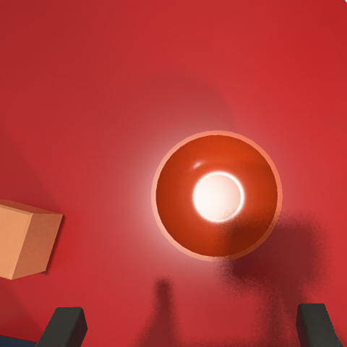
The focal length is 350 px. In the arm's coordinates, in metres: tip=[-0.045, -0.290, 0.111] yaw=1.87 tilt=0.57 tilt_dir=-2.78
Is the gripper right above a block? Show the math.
Block: at (19, 238)
Going straight down, the gripper lands at: (211, 270)
Gap right in the picture ≈ -0.111 m
Gap up in the picture ≈ 0.025 m
Picture right, in the arm's axes = (cos(yaw), sin(yaw)) = (cos(1.87), sin(1.87)) = (-0.295, 0.956)
Picture up, in the arm's axes = (-sin(yaw), cos(yaw)) = (-0.956, -0.295)
Move = gap right × picture right + gap up × picture up = -0.111 × (-0.295, 0.956) + 0.025 × (-0.956, -0.295) = (0.009, -0.113) m
Goal = tip + move = (-0.045, -0.290) + (0.009, -0.113) = (-0.036, -0.403) m
Distance to move = √(0.009² + (-0.113)²) = 0.113 m
Lined up (within 0.02 m)? 0.113 ≥ 0.02, so no
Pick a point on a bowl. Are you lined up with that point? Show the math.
Bowl: at (216, 196)
Going straight down, the gripper lands at: (211, 270)
Gap right in the picture ≈ 0.004 m
Gap up in the picture ≈ 0.051 m
Picture right, in the arm's axes = (cos(yaw), sin(yaw)) = (cos(1.87), sin(1.87)) = (-0.295, 0.956)
Picture up, in the arm's axes = (-sin(yaw), cos(yaw)) = (-0.956, -0.295)
Move = gap right × picture right + gap up × picture up = 0.004 × (-0.295, 0.956) + 0.051 × (-0.956, -0.295) = (-0.050, -0.011) m
Goal = tip + move = (-0.045, -0.290) + (-0.050, -0.011) = (-0.095, -0.301) m
Distance to move = √((-0.050)² + (-0.011)²) = 0.051 m
Lined up (within 0.02 m)? 0.051 ≥ 0.02, so no
